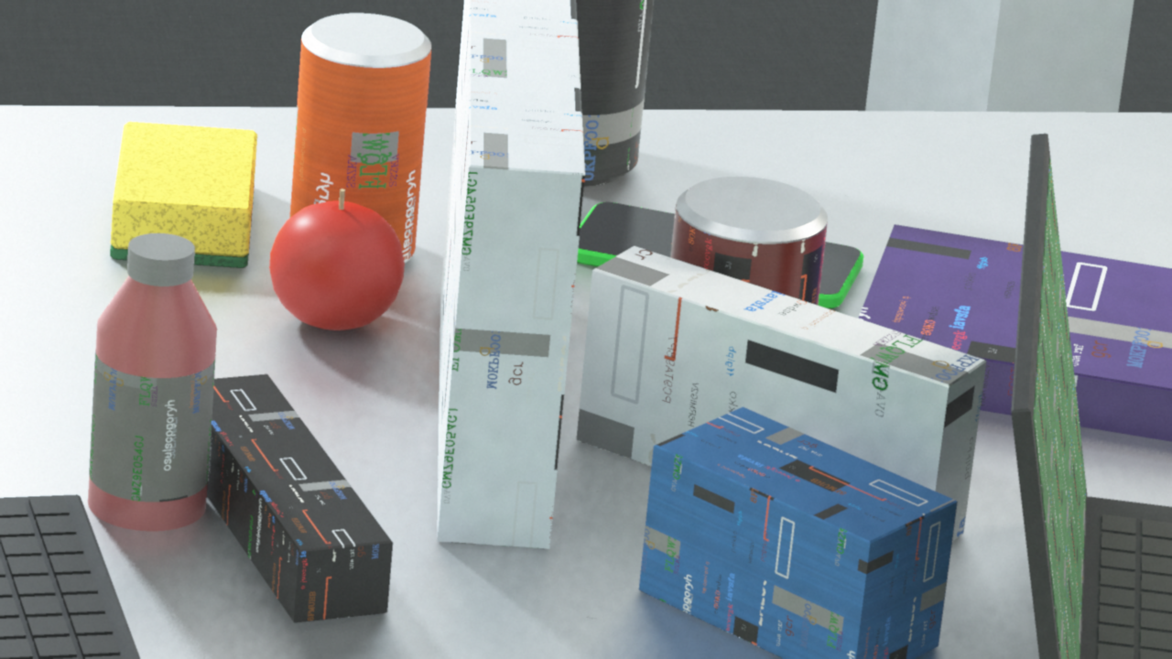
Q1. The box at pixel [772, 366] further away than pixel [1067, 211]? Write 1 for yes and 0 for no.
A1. 0

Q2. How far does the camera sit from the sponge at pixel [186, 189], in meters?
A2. 2.61 m, roughly.

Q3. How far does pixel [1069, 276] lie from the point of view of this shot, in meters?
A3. It's about 2.62 m away.

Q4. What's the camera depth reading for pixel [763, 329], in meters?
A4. Maybe 2.38 m.

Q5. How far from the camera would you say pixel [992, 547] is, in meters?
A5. About 2.39 m from the camera.

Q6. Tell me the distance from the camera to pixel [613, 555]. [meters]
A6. It's 2.35 m away.

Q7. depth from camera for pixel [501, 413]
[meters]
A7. 2.32 m from the camera.

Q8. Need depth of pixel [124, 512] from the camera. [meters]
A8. 2.33 m or so.

